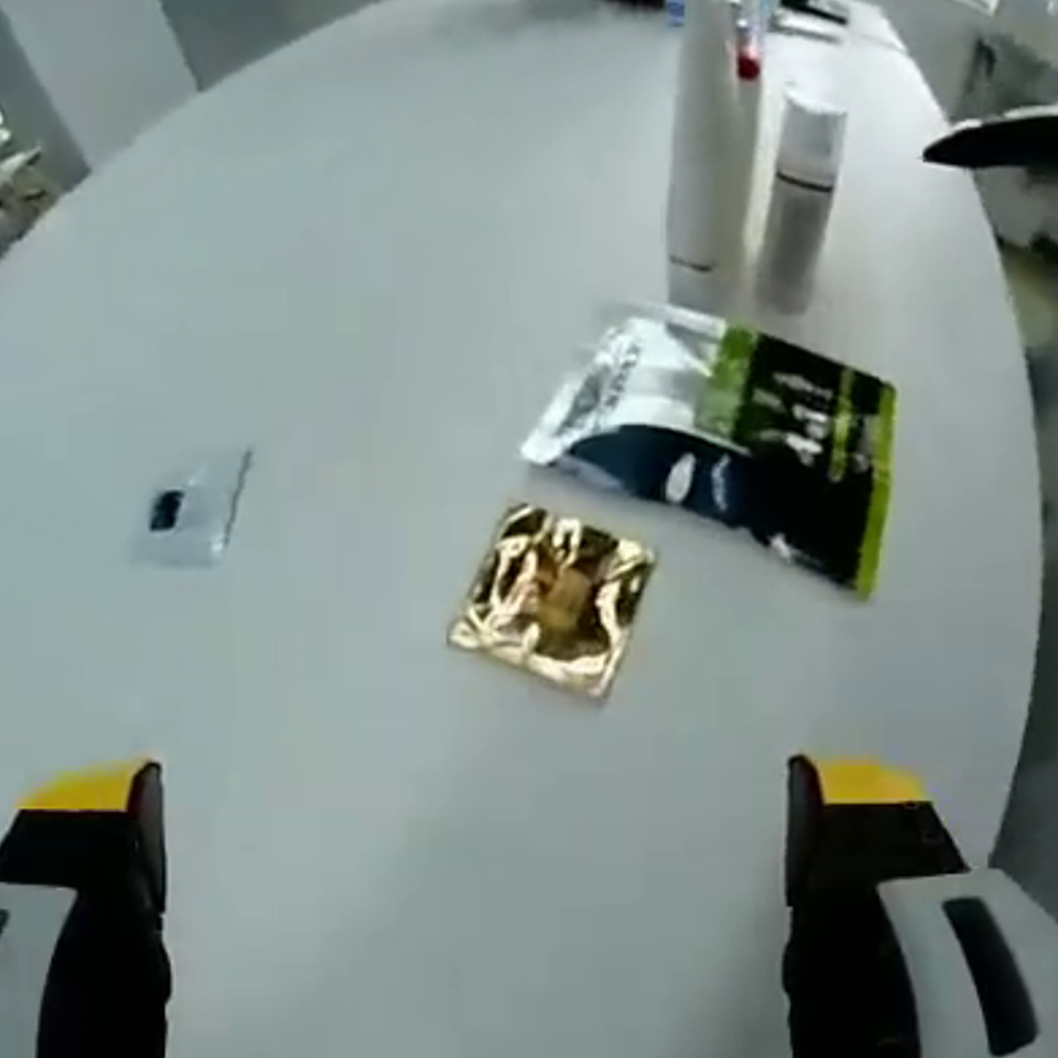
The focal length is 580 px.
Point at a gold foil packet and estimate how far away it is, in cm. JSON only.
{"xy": [550, 607], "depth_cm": 21.1}
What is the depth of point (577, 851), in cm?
16.9
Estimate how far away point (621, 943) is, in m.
0.15
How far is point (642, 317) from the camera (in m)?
0.27
